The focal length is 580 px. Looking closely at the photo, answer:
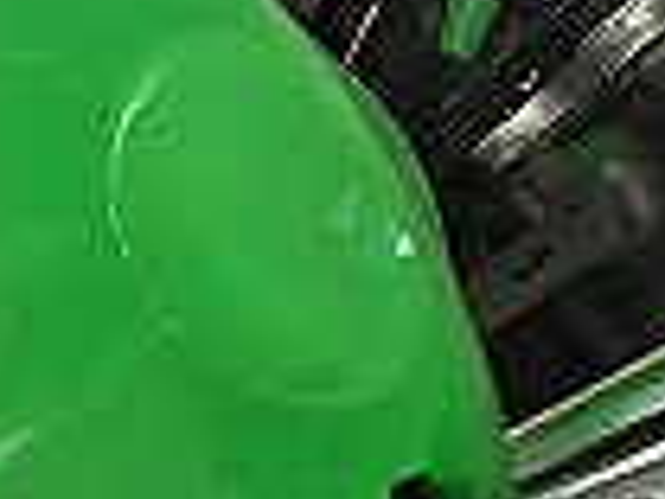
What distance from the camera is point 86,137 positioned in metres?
0.186

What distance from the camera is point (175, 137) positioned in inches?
7.08

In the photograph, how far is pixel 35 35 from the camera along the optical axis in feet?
0.509

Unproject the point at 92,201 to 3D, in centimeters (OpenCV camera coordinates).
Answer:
(-8.0, -1.6, 19.9)

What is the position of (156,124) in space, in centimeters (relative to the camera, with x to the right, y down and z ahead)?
(-5.4, -3.9, 18.1)

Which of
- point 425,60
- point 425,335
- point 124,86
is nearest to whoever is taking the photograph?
point 425,335

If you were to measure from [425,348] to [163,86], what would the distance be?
10.7cm

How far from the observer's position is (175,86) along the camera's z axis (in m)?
0.169

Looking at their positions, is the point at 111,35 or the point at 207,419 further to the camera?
the point at 207,419

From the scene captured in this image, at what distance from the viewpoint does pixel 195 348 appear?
201 mm

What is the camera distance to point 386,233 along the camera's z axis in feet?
0.495

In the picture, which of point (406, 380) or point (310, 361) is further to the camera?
point (310, 361)

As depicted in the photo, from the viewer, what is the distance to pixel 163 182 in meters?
0.191

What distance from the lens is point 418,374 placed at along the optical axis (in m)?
0.140

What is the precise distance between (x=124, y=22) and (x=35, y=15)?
2.2 cm

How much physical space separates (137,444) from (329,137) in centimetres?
12.3

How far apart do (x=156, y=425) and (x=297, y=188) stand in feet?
0.316

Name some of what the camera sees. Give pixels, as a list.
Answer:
- dishwasher racks (585, 419)
